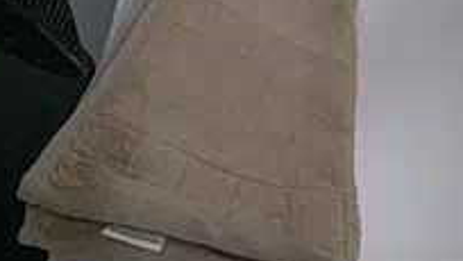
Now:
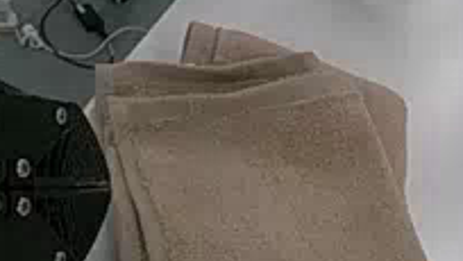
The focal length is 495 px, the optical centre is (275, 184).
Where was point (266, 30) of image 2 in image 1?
out of view
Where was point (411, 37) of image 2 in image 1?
out of view
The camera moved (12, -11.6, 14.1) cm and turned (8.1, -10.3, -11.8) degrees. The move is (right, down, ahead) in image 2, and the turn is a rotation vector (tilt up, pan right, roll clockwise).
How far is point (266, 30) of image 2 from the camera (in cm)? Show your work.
In image 1: out of view, so can't triangulate
Depth ≈ 44.1 cm
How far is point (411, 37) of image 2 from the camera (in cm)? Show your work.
In image 1: out of view, so can't triangulate
Depth ≈ 54.9 cm
